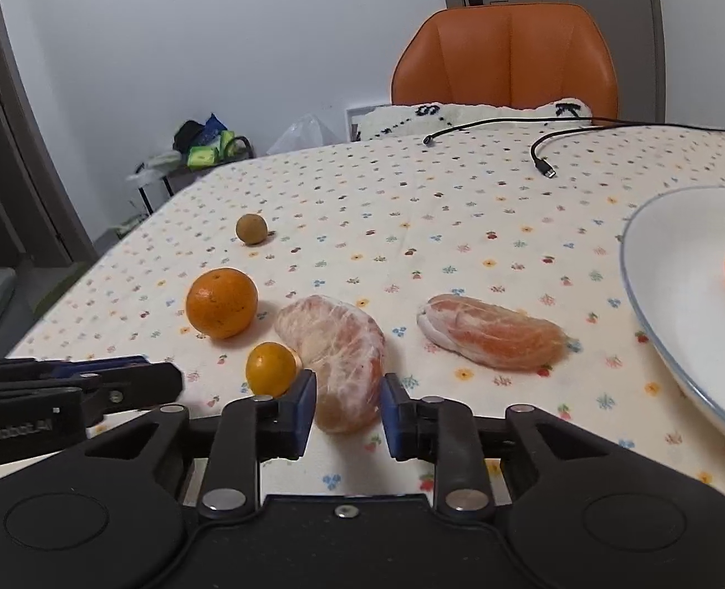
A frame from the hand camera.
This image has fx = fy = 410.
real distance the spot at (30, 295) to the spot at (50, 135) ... 1.11 m
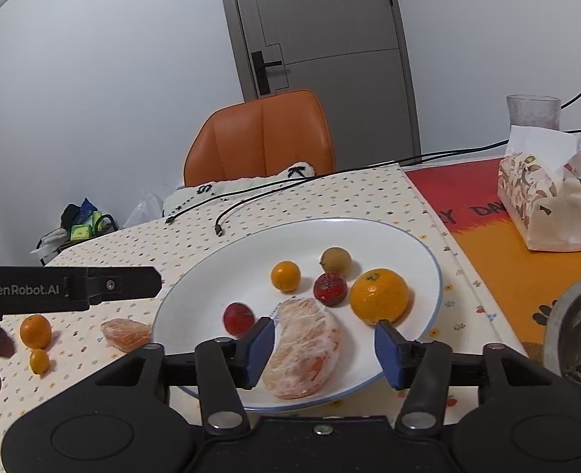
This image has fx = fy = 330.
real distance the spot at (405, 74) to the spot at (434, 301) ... 1.71 m
